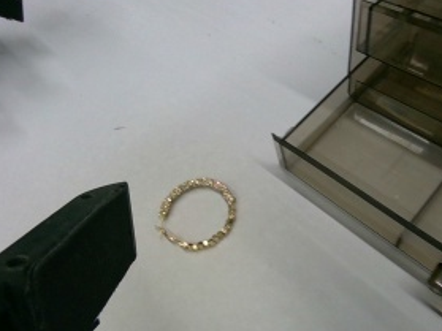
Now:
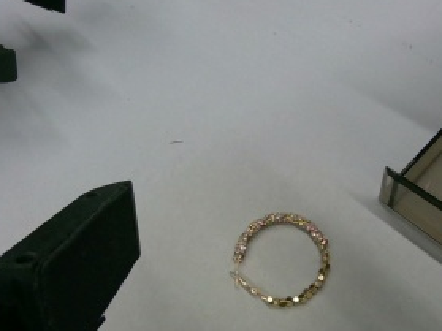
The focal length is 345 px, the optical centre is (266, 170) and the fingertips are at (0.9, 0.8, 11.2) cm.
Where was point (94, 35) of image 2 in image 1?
[52, 41]
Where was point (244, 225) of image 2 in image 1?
[170, 190]
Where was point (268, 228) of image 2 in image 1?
[189, 192]
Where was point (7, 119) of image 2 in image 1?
out of view
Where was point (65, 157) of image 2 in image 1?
[23, 146]
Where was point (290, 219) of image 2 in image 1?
[207, 183]
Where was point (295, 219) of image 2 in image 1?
[210, 183]
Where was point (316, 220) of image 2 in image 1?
[227, 183]
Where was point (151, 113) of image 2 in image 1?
[99, 105]
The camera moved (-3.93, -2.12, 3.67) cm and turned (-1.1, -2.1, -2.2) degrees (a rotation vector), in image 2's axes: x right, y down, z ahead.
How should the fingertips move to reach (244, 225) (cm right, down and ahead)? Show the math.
Match in image 1: (170, 190)
Lens distortion: small
Without the rotation = (170, 190) rotated by (1.1, 2.1, 2.2) degrees = (183, 180)
Disparity in x = 183 - 244 = -61 px
Pixels from centre = 183 - 266 = -83 px
Depth = (focal length * move right - pixels from centre * move ahead) / disparity = (345 * (-3.93) - (-83) * 3.67) / (-61) = (-1355.85 - (-304.61)) / (-61) = -1051.24 / (-61) = 17.2 cm
Right of the camera = (x - centre x) * depth / focal length = (244 - 266) * 17.2 / 345 = -1.1 cm
Down from the camera = (y - centre y) * depth / focal length = (225 - 170) * 17.2 / 345 = 2.7 cm
Offset = (right, down, depth) - fingertips = (-1.1, 2.7, 17.2) - (0.9, 0.8, 11.2) = (-2.0, 1.9, 6.0) cm
Would the fingertips close on that exact spot? no
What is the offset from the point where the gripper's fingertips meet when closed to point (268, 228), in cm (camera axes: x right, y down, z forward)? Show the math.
Match in image 1: (189, 192)
Lens distortion: small
Without the rotation = (189, 192) rotated by (1.1, 2.1, 2.2) degrees = (202, 183)
Disparity in x = 202 - 268 = -66 px
Pixels from centre = 202 - 266 = -64 px
Depth = (focal length * move right - pixels from centre * move ahead) / disparity = (345 * (-3.93) - (-64) * 3.67) / (-66) = (-1355.85 - (-234.88)) / (-66) = -1120.97 / (-66) = 17.0 cm
Right of the camera = (x - centre x) * depth / focal length = (268 - 266) * 17.0 / 345 = 0.1 cm
Down from the camera = (y - centre y) * depth / focal length = (228 - 170) * 17.0 / 345 = 2.9 cm
Offset = (right, down, depth) - fingertips = (0.1, 2.9, 17.0) - (0.9, 0.8, 11.2) = (-0.8, 2.1, 5.8) cm
Would the fingertips close on that exact spot? no
